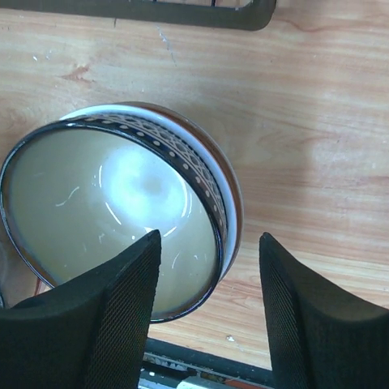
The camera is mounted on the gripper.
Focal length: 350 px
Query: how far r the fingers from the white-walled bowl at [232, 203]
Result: 0.029 m
